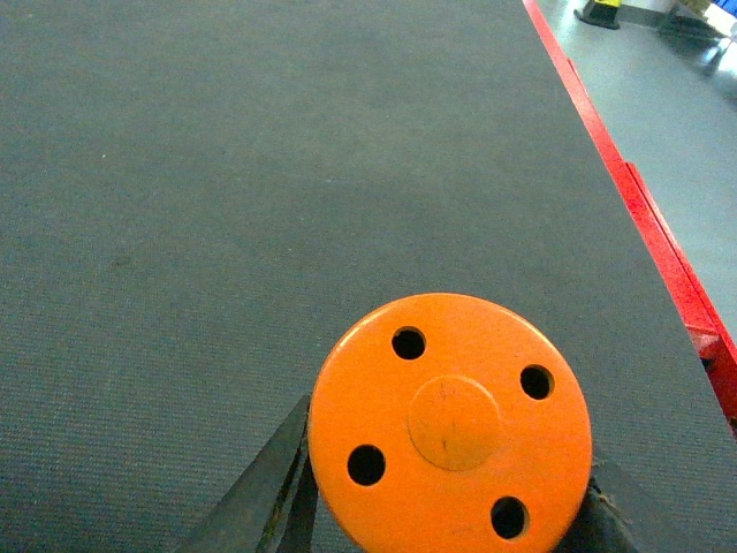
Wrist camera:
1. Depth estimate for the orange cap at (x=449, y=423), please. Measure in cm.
The camera is 7.0cm from the orange cap at (x=449, y=423).
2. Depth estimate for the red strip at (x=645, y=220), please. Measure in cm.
The camera is 42.0cm from the red strip at (x=645, y=220).
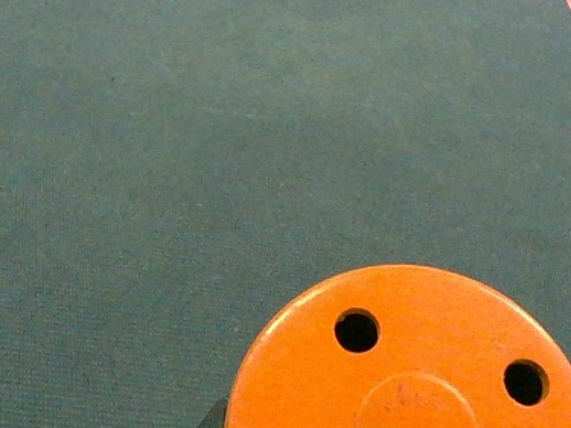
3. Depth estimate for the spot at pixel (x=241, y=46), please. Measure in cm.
The camera is 43.8cm from the spot at pixel (x=241, y=46).
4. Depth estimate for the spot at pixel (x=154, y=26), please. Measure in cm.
The camera is 44.1cm from the spot at pixel (x=154, y=26).
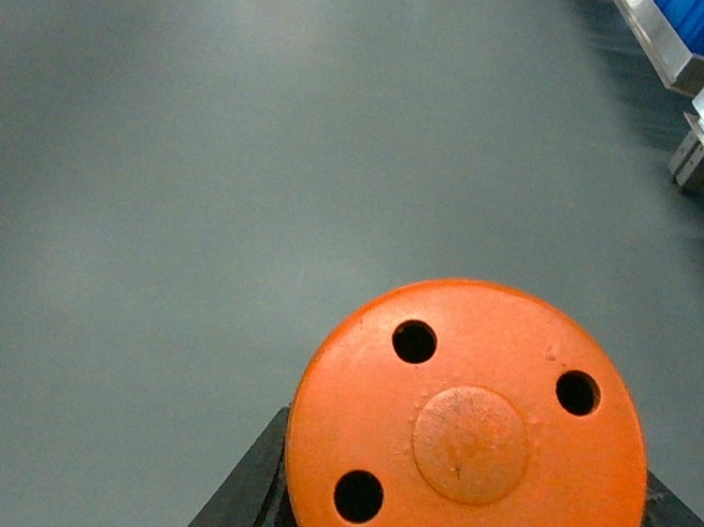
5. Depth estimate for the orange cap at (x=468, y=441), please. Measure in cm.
The camera is 7.0cm from the orange cap at (x=468, y=441).
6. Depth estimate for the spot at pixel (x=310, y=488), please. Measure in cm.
The camera is 7.1cm from the spot at pixel (x=310, y=488).
